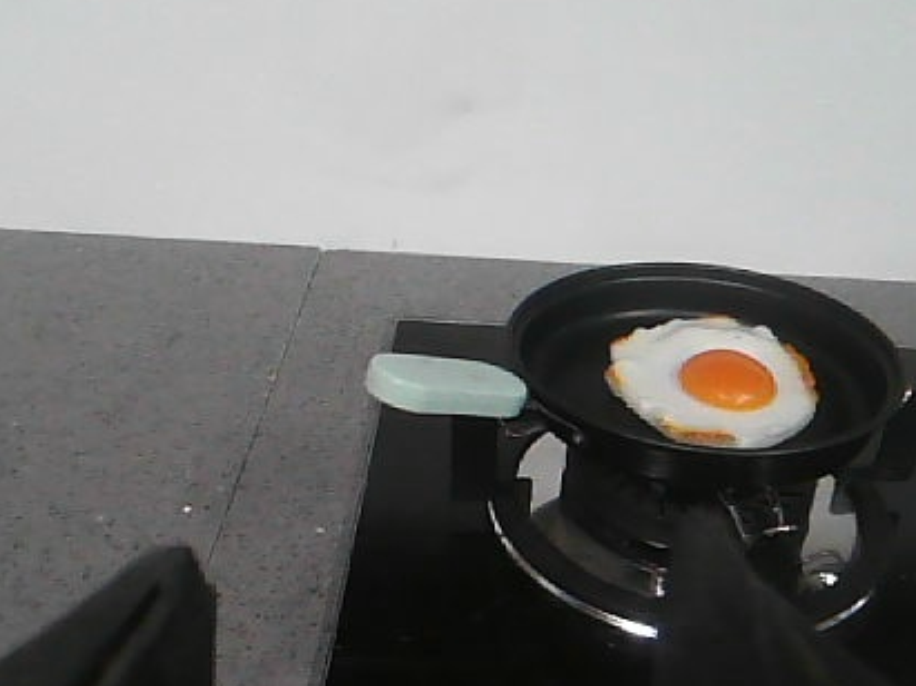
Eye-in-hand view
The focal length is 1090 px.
For the fried egg located at [714, 379] to get to the black frying pan located at [564, 328], it must be dragged across the image to the left.
In this photo, the way the fried egg located at [714, 379] must go, left or right, to reach the pan handle located at [411, 384] is left.
